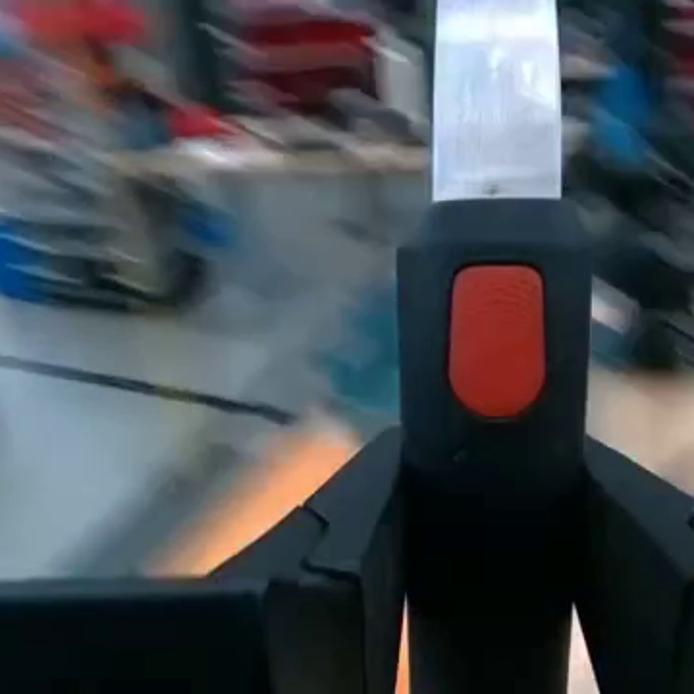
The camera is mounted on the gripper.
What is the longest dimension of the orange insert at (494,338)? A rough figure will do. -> That's around 2 cm.
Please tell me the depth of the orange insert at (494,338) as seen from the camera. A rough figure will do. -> Depth: 8 cm.
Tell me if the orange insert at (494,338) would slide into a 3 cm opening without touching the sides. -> yes
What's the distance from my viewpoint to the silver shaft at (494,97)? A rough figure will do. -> Close to 11 cm.
